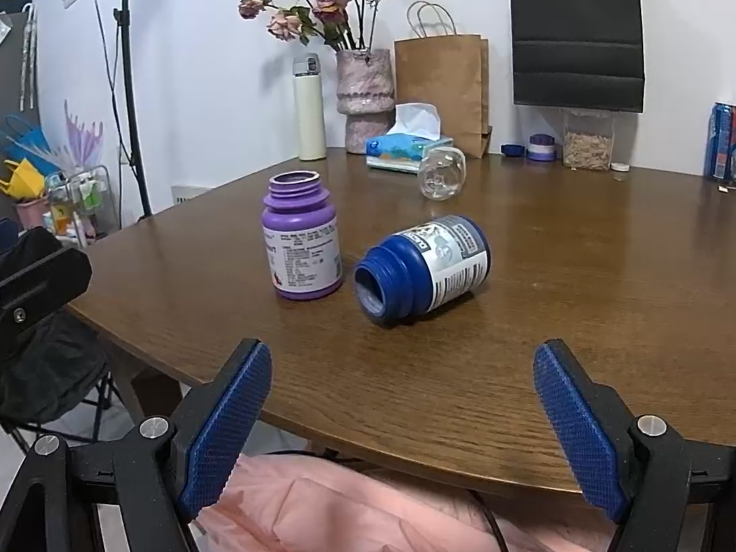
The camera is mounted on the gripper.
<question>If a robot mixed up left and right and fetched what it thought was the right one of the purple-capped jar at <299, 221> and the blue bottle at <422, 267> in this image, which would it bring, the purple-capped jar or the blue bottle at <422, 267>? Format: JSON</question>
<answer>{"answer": "the purple-capped jar"}</answer>
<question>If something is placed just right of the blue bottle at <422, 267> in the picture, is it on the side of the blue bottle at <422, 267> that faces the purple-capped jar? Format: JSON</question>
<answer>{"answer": "no"}</answer>
